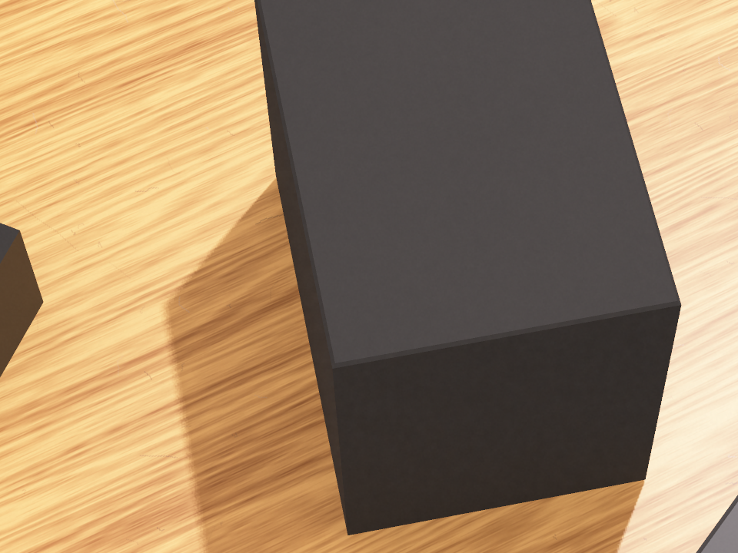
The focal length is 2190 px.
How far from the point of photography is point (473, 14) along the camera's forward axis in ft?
1.738

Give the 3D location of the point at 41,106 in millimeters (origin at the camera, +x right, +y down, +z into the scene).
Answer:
(-95, -50, 638)

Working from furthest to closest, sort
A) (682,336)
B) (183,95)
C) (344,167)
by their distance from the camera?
(183,95) → (682,336) → (344,167)

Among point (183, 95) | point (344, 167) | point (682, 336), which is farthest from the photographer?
point (183, 95)

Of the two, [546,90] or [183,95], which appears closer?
[546,90]

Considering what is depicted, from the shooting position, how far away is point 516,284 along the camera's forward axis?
49.3cm

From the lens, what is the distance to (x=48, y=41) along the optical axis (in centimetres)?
65.0

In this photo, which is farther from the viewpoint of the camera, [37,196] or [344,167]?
[37,196]

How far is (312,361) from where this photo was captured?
596 mm

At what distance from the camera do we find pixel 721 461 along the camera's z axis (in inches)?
22.76

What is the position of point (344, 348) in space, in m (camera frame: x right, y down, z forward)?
(-0.006, 0.016, 0.487)

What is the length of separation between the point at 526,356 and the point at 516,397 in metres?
0.021

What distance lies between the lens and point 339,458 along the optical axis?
53.5 cm

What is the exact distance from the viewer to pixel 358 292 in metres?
0.493

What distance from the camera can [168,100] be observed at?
638 mm

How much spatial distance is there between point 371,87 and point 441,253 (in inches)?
1.90

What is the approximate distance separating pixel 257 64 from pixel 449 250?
0.164 meters

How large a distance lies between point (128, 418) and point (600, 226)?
15.5 cm

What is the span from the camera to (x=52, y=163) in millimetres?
629

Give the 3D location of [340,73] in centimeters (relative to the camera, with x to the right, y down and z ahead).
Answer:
(-0.7, -4.8, 52.2)

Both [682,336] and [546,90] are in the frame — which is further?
[682,336]

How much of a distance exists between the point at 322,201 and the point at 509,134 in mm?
47

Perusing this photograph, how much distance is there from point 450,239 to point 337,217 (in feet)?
0.088
